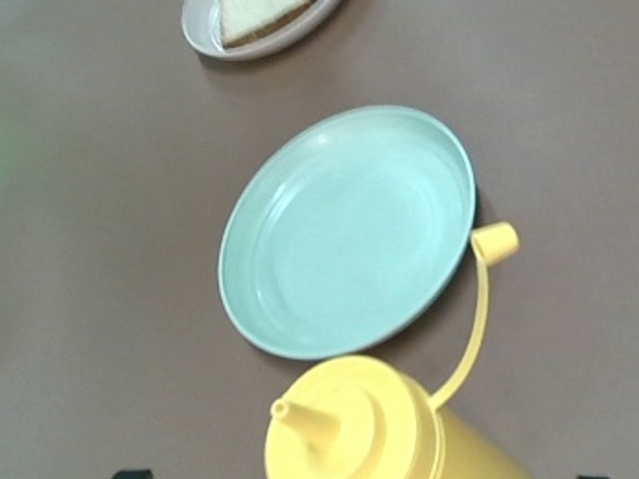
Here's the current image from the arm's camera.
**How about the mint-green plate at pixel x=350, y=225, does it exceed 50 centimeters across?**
Nope.

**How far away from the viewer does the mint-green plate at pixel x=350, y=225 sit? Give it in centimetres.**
51.1

